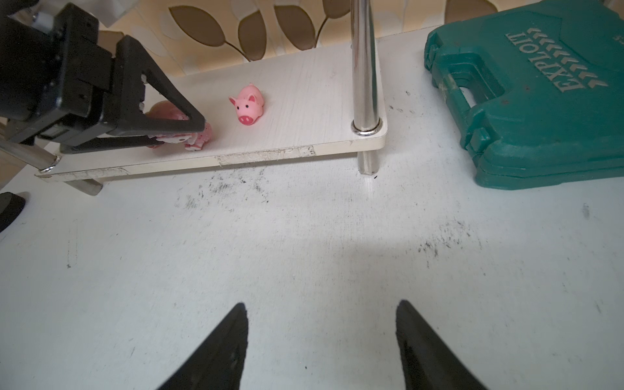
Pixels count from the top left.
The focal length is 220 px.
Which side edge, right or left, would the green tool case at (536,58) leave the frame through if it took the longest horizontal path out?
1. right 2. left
2. left
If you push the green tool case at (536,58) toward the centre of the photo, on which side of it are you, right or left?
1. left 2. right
2. right
